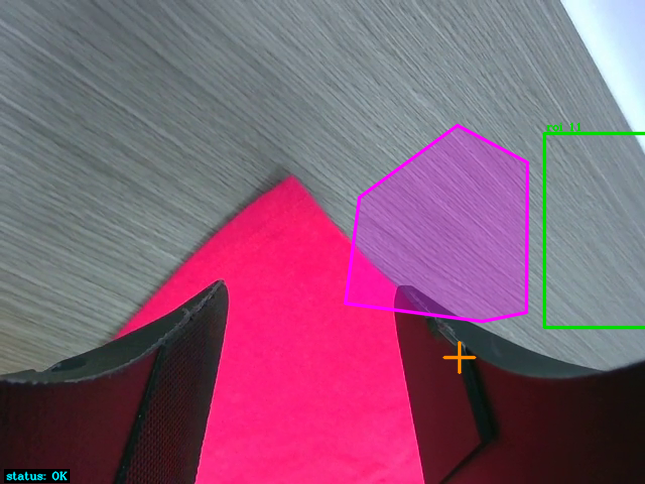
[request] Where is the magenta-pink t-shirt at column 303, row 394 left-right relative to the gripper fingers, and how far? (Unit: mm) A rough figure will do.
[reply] Left: 9 millimeters.
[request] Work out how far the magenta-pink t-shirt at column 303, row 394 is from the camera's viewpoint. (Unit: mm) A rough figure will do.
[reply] Approximately 246 millimeters.
